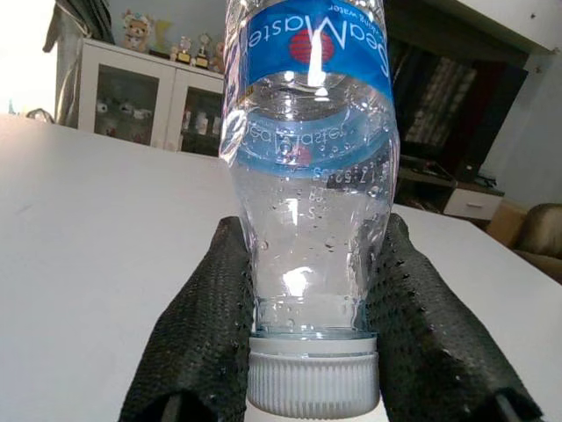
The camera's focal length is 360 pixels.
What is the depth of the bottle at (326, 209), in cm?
8.7
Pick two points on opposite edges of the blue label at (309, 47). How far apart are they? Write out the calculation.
Physical size ≈ 3.9 cm
Endpoints: (241, 44), (386, 51)
Size in the image = sqrt((386 - 241)^2 + (51 - 44)^2) = 145 px
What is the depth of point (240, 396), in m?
0.06
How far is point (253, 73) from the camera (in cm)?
9.0
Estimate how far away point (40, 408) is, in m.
0.21
